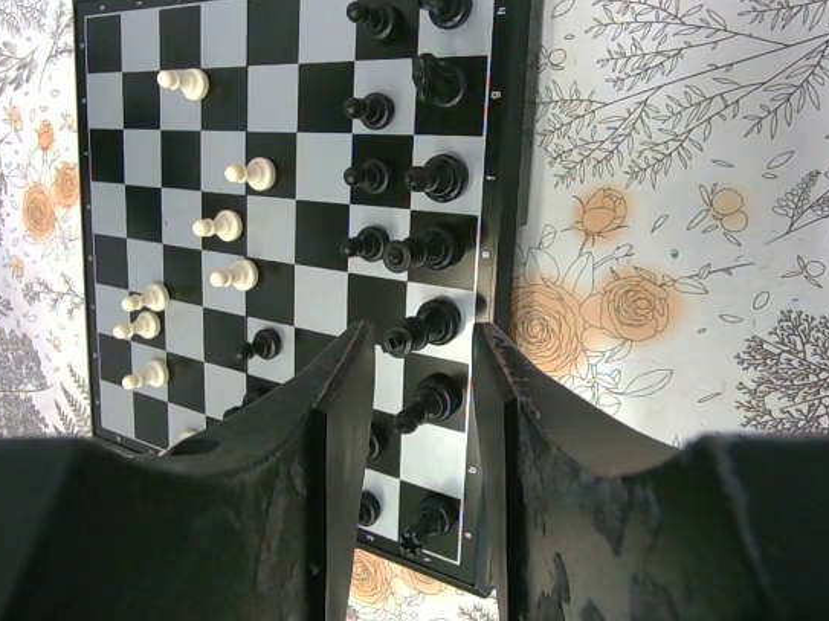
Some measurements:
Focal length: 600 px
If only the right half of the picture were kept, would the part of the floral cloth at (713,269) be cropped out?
no
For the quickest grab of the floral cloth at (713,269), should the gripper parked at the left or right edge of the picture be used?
right
